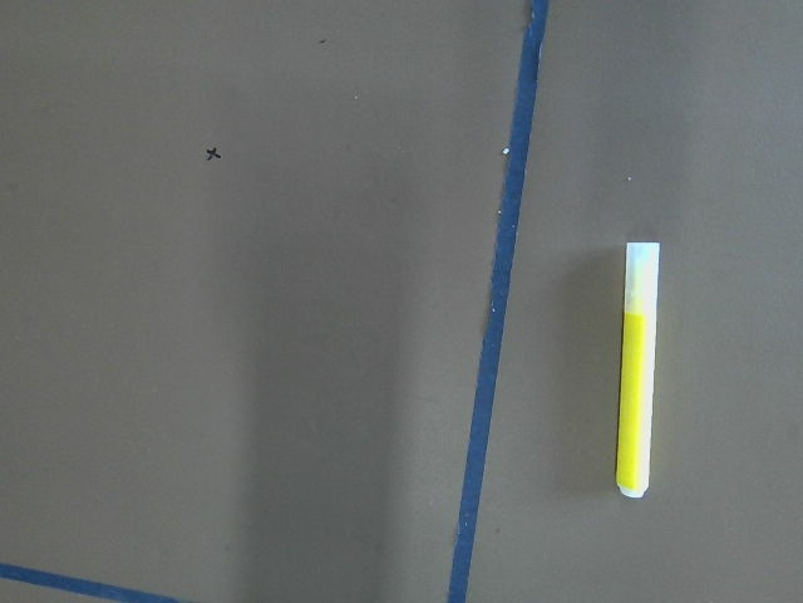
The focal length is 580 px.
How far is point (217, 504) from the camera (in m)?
0.340
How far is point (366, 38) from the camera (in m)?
0.302
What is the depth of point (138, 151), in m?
0.324
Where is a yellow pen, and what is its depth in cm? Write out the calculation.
Position in the image: (643, 254)
Edges: (632, 496), (643, 243)
Apparent size = sqrt((643 - 632)^2 + (496 - 243)^2) = 253 px
True size ≈ 13.1 cm
Distance from the camera = focal length * true size / apparent size = 580 * 13.1 / 253 = 30.0 cm
